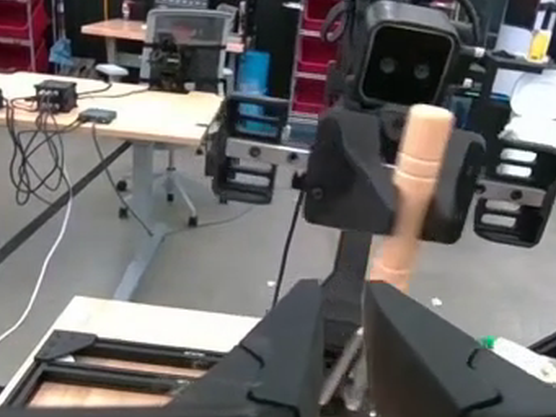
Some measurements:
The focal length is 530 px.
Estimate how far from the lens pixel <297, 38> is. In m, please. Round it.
Approx. 4.10 m
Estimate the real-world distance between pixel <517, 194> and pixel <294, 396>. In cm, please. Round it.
Approx. 26 cm
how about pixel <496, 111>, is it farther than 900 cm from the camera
No
